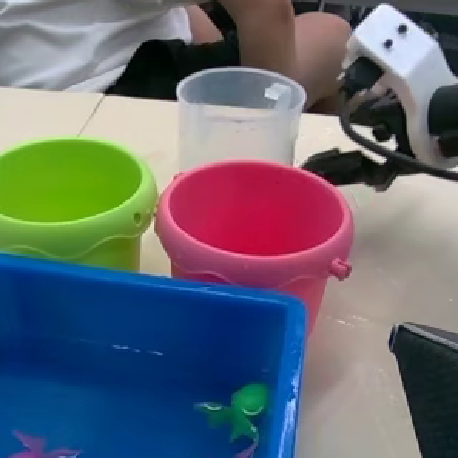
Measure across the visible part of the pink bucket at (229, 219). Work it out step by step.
Actual span ≈ 12.2 cm
Opposite edges: (163, 192), (350, 269)
Span in the image = √((350 - 163)² + (269 - 192)²) = 202 px
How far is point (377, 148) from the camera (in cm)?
45.5
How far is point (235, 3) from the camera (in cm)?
83.6
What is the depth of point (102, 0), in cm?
91.7
